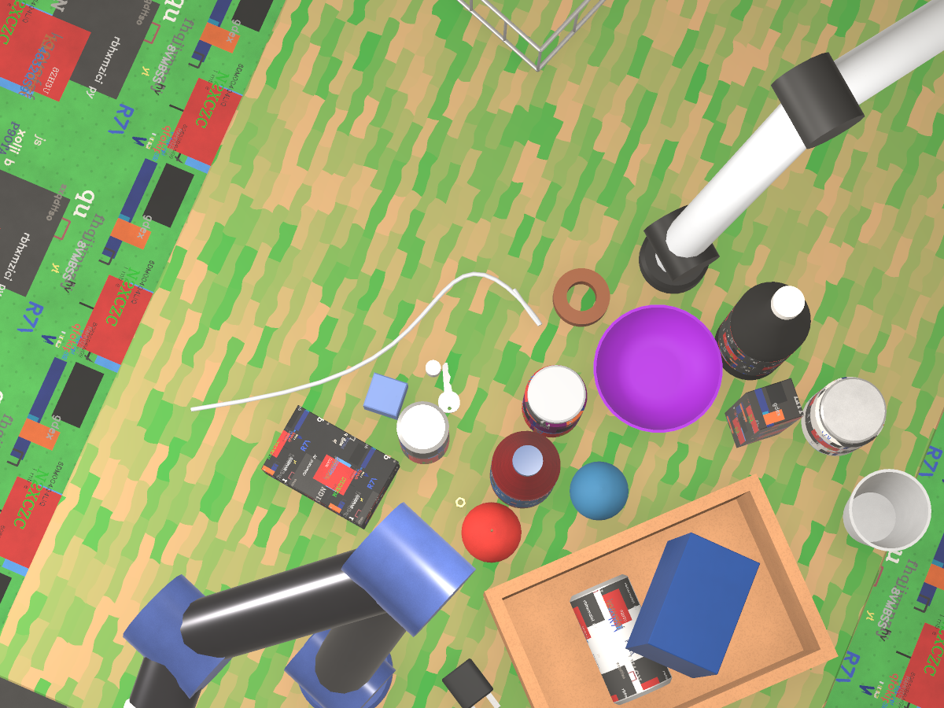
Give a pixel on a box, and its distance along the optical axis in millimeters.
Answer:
(764,413), 2321 millimeters

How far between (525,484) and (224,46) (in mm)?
1154

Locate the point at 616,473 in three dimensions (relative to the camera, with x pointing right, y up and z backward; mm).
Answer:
(150, -125, -2449)

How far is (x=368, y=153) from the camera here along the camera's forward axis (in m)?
2.545

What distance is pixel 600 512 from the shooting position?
2.444 metres

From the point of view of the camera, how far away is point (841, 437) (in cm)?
238.2

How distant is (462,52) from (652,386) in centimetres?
41.9

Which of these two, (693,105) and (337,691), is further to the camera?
(693,105)

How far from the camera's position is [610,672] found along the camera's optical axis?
2.416m

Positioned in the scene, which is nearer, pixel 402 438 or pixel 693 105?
pixel 402 438

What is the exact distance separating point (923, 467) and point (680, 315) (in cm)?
83.8

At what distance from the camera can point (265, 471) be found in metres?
2.439

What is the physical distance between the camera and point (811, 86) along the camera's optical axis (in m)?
1.955

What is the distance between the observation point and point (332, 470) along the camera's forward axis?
7.978 feet

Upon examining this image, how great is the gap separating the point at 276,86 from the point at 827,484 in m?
0.732

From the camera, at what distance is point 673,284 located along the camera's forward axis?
2.493 metres

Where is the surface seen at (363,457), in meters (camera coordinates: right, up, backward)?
(-0.112, -0.107, -2.434)

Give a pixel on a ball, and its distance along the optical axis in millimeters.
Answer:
(599, 491), 2436 millimeters
